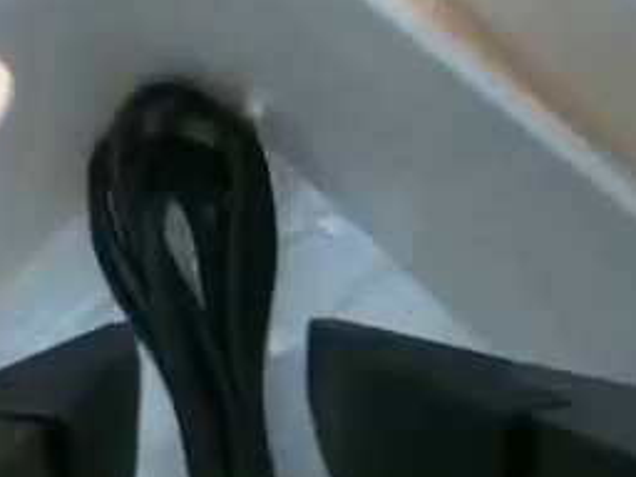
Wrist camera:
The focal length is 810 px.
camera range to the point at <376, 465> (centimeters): 9
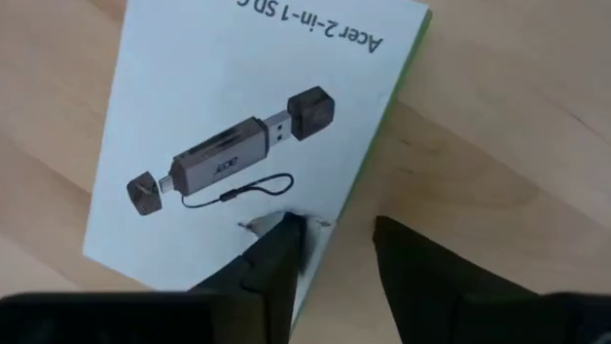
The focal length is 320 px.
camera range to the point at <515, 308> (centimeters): 4
